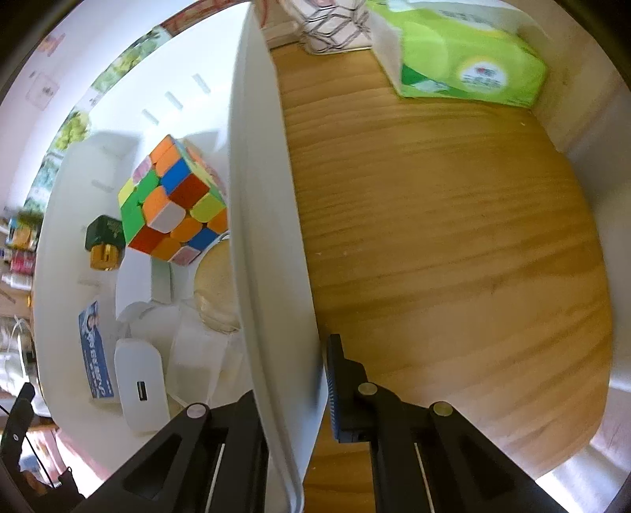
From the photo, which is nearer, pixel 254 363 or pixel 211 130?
pixel 254 363

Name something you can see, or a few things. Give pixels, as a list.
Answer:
- bin (268,245)

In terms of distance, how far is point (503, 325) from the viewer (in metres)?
0.123

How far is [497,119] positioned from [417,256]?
0.517ft

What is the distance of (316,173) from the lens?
0.522 feet

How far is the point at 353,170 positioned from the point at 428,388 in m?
0.150

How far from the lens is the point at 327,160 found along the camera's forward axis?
15.9cm

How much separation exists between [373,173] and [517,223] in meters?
0.111

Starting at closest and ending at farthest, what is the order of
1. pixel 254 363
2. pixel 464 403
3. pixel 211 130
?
pixel 254 363 < pixel 464 403 < pixel 211 130

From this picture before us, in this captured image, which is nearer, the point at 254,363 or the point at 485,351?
the point at 254,363

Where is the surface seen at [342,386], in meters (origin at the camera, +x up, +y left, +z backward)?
(-0.040, -0.009, -0.081)

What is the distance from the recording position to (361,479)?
4.93 inches

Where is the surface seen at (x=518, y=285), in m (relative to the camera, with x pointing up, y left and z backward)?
(-0.006, -0.134, -0.123)

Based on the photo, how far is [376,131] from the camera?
155mm

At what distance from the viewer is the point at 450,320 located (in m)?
0.131

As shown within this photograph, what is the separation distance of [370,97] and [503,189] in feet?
0.423

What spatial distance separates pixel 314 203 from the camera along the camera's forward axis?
0.157 meters

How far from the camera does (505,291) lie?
0.125 meters
